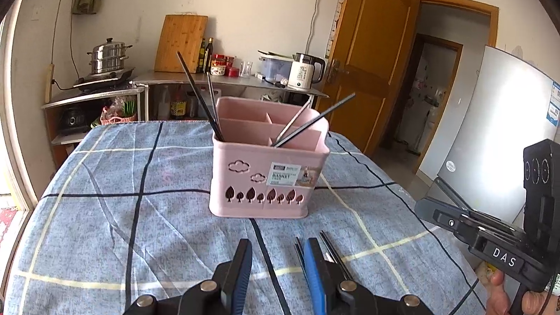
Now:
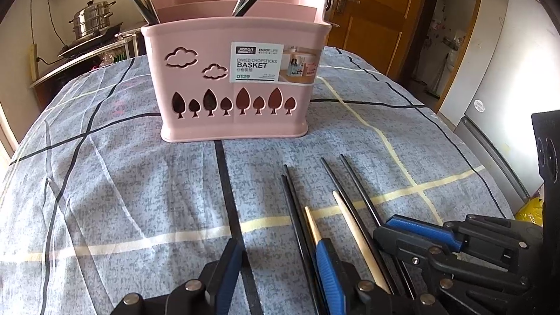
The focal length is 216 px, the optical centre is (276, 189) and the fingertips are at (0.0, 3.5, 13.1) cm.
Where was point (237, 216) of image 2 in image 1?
[272, 266]
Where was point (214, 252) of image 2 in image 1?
[261, 285]
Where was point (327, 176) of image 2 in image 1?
[322, 243]
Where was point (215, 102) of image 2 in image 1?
[254, 195]
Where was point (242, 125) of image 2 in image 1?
[268, 210]
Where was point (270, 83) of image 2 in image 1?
[289, 187]
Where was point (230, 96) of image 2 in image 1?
[264, 193]
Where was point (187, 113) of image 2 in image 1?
[234, 199]
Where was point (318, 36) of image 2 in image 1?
[321, 159]
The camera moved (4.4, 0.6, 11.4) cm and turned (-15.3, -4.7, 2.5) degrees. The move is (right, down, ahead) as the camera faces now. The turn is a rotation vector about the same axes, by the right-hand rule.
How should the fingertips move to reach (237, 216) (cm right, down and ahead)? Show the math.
Same point in image 1: (272, 266)
Lens distortion: small
Without the rotation = (272, 266) rotated by (15.3, 4.7, -2.5) degrees = (292, 205)
Parallax in x = 292 - 237 = 55 px
Pixels from centre = 292 - 276 = 16 px
Depth = (focal length * move right - pixels from centre * move ahead) / parallax = (216 * 4.4 - 16 * 11.4) / 55 = (950.4 - 182.4) / 55 = 768 / 55 = 14.0 cm
Right of the camera = (x - centre x) * depth / focal length = (237 - 276) * 14.0 / 216 = -2.5 cm
Down from the camera = (y - centre y) * depth / focal length = (216 - 189) * 14.0 / 216 = 1.8 cm
Offset = (right, down, depth) - fingertips = (-2.5, 1.8, 14.0) - (0.0, 3.5, 13.1) = (-2.5, -1.7, 0.9) cm
Would the fingertips close on that exact spot? maybe
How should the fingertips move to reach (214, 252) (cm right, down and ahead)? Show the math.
Same point in image 1: (261, 285)
Lens distortion: small
Without the rotation = (261, 285) rotated by (15.3, 4.7, -2.5) degrees = (282, 222)
Parallax in x = 282 - 214 = 68 px
Pixels from centre = 282 - 276 = 6 px
Depth = (focal length * move right - pixels from centre * move ahead) / parallax = (216 * 4.4 - 6 * 11.4) / 68 = (950.4 - 68.4) / 68 = 882 / 68 = 13.0 cm
Right of the camera: about -3.9 cm
Down from the camera: about 4.0 cm
Offset = (right, down, depth) - fingertips = (-3.9, 4.0, 13.0) - (0.0, 3.5, 13.1) = (-3.9, 0.5, -0.1) cm
Would the fingertips close on that exact spot? maybe
